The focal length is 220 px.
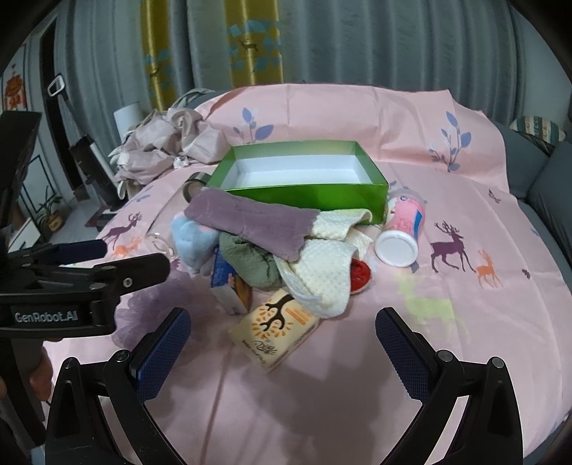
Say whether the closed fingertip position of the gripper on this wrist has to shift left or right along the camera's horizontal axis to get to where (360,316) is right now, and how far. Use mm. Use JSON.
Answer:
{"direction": "right", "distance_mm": 80}

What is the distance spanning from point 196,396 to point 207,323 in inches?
3.27

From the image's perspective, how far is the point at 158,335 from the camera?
7.7 cm

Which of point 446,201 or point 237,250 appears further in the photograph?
point 446,201

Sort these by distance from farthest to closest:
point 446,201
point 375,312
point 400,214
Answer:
point 446,201 > point 400,214 > point 375,312

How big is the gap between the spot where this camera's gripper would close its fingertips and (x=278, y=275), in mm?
113

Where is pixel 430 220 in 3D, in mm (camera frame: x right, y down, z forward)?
(254, -43, 319)

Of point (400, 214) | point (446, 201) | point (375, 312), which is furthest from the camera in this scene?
point (446, 201)

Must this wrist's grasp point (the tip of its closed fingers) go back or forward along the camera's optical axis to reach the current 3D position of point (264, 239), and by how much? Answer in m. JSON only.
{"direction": "forward", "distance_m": 0.088}

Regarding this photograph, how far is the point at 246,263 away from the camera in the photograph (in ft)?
0.734

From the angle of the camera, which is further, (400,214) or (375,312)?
(400,214)

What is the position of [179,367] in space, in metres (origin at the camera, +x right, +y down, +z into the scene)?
(-0.106, 0.124, 0.181)

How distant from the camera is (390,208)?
278mm

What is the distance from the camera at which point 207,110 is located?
0.539 meters

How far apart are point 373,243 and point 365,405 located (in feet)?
0.699

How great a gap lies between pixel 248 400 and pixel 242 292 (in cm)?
11.0

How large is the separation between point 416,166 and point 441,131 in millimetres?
138

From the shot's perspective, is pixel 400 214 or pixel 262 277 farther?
pixel 400 214

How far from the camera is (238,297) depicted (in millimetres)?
211

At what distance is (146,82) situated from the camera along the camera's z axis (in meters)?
0.794

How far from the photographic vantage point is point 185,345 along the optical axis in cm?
20.0

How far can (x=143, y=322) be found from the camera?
20.2 cm

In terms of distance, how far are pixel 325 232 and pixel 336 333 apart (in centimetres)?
11.0

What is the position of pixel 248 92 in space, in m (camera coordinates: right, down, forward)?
(-0.104, -0.453, 0.535)

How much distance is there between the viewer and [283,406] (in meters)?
0.153

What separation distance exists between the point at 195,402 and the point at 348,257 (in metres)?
0.199

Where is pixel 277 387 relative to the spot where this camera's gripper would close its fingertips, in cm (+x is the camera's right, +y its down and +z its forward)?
(-0.7, 9.0, 3.8)
